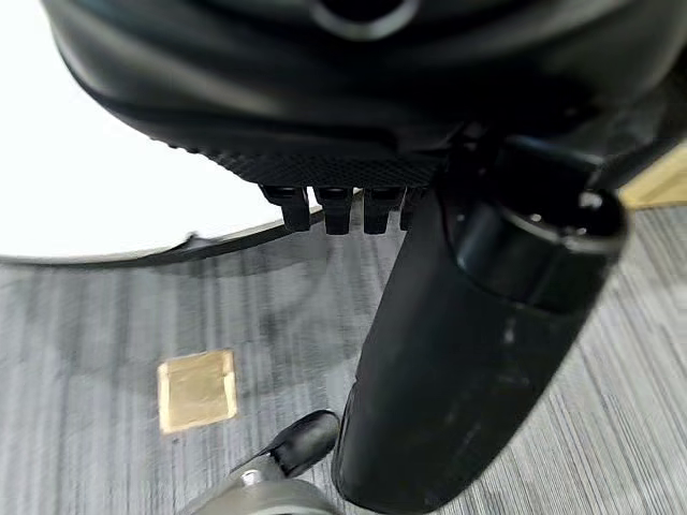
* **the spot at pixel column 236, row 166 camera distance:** 7.3 cm.
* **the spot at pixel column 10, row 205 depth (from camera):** 25.7 cm.
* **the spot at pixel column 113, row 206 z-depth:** 26.8 cm.
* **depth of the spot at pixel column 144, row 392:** 55.8 cm.
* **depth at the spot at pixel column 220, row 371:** 57.9 cm.
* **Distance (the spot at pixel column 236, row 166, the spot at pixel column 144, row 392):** 63.9 cm.
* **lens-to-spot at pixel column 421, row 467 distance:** 7.1 cm.
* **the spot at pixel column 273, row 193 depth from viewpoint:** 11.5 cm.
